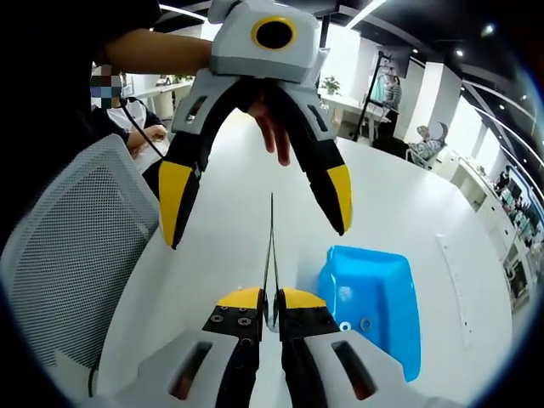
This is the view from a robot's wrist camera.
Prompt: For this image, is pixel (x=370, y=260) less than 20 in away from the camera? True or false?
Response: true

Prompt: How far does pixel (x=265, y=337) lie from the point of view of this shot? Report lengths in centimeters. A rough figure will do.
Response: approximately 15 cm

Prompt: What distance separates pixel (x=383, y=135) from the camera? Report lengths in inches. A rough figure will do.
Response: approximately 72 in

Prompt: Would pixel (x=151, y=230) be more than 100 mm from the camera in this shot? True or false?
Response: true

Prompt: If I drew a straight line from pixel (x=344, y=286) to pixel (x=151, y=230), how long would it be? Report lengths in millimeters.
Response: approximately 297 mm

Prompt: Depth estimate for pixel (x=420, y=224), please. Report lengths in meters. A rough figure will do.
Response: approximately 0.32 m

